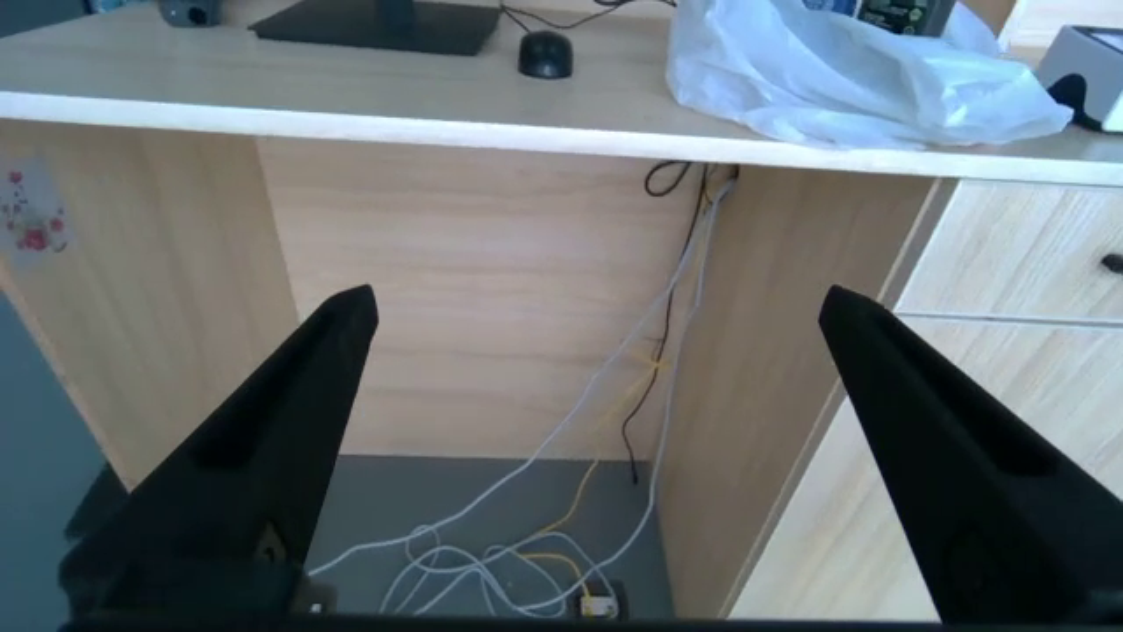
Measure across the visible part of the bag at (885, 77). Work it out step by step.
Physical size ≈ 24.7 cm
Edges: (667, 68), (1040, 84)
Apparent size = √((1040 − 667)² + (84 − 68)²) = 373 px
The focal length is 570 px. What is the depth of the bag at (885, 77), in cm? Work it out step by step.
Depth = focal length × physical size / apparent size = 570 × 24.7 / 373 = 37.7 cm
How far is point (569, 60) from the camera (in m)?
0.515
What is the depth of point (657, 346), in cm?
109.0
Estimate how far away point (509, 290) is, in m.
1.017
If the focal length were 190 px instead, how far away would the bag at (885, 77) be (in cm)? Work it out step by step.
Depth = focal length × physical size / apparent size = 190 × 24.7 / 373 = 12.6 cm
